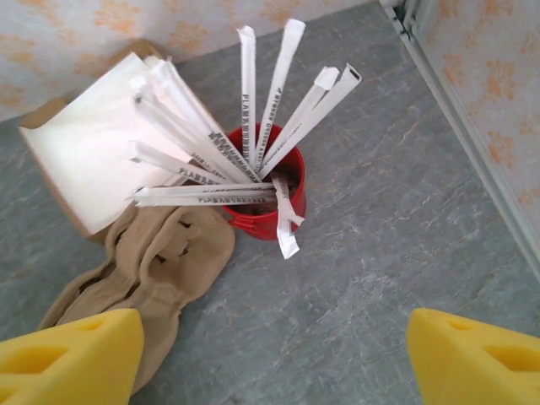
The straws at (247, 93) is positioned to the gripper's left.
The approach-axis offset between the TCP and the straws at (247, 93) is 24.5cm.
